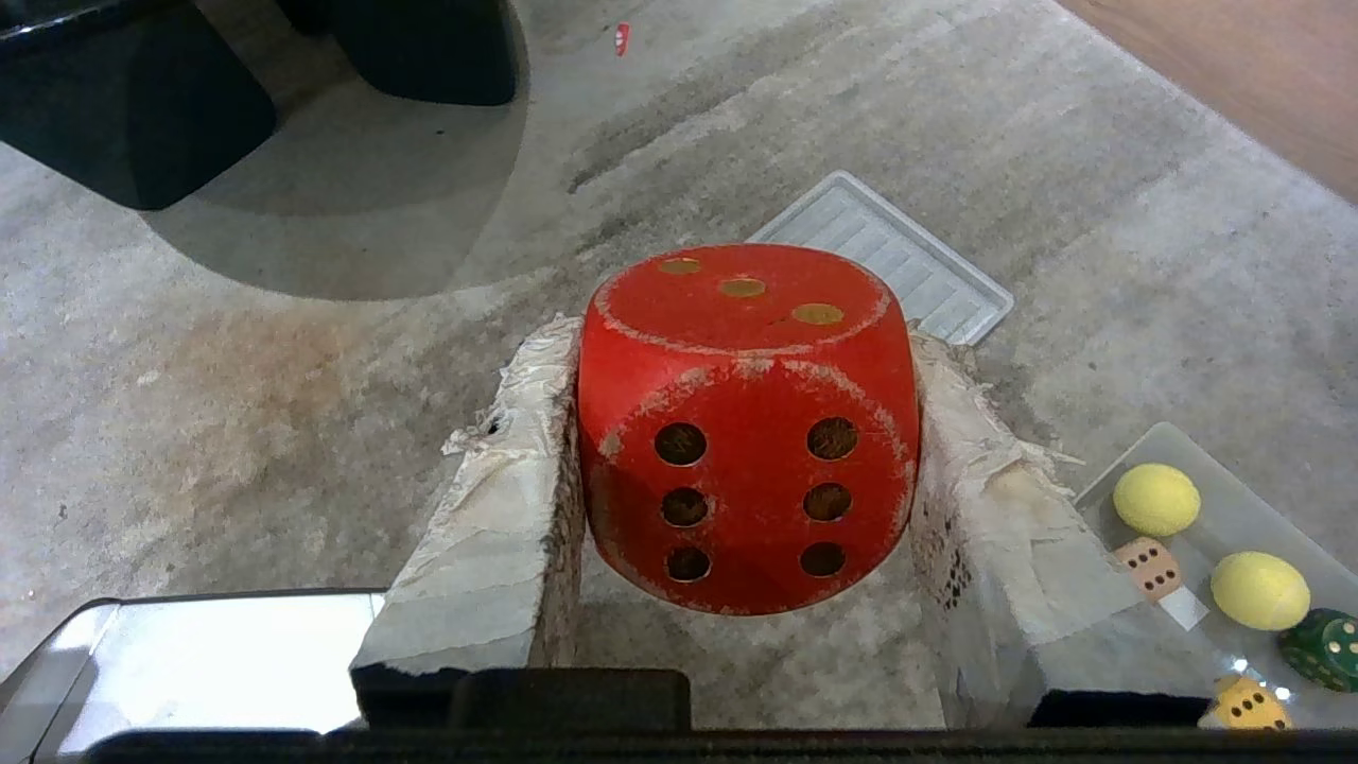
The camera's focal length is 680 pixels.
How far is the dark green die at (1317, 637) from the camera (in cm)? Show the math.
Real size ≈ 6.0 cm
Edge pixels: (1317, 608), (1317, 683)
Apparent size = 683 − 608 = 75 px
Depth = focal length × real size ÷ apparent size = 680 × 6.0 ÷ 75 = 54.4 cm
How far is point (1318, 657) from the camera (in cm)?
54.5
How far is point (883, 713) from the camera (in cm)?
59.5
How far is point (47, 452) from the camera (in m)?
0.793
